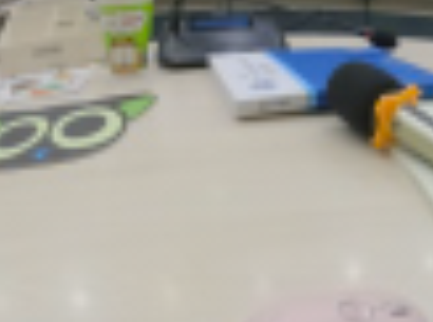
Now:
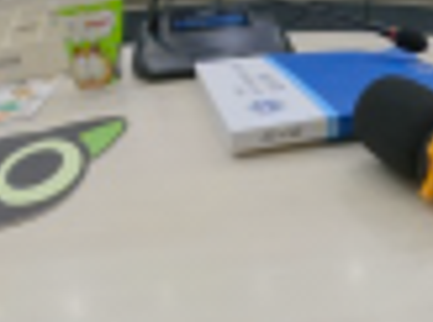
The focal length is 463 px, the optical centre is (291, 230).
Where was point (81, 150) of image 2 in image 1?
[120, 114]
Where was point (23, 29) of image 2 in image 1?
[63, 23]
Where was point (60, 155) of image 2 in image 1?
[104, 117]
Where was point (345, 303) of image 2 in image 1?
[310, 204]
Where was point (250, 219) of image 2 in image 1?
[248, 157]
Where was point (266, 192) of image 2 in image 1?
[260, 142]
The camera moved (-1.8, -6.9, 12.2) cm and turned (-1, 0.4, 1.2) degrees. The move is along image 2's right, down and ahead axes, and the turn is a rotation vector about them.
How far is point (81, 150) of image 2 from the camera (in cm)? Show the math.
Same point in image 1: (120, 114)
Lens distortion: too large to triangulate
Depth ≈ 38.6 cm
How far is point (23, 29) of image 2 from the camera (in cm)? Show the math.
Same point in image 1: (63, 23)
Lens distortion: too large to triangulate
Depth ≈ 55.1 cm
